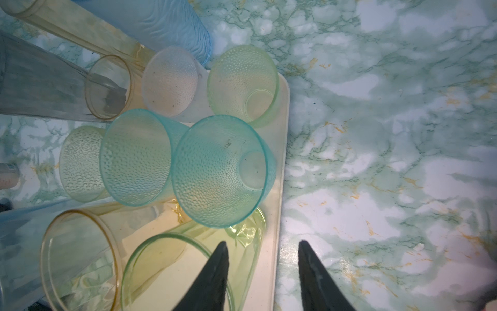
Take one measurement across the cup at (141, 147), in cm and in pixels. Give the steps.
Real size ≈ 7.9 cm
Edges: (129, 205), (150, 111)
Apparent size = √((150 − 129)² + (205 − 111)²) = 96 px
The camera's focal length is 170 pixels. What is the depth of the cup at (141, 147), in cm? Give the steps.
Depth = focal length × real size / apparent size = 170 × 7.9 / 96 = 14.0 cm
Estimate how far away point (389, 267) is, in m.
0.205
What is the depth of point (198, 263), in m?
0.259
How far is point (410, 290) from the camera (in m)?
0.199
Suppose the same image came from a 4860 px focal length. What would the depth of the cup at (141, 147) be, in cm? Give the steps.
Depth = focal length × real size / apparent size = 4860 × 7.9 / 96 = 399.9 cm
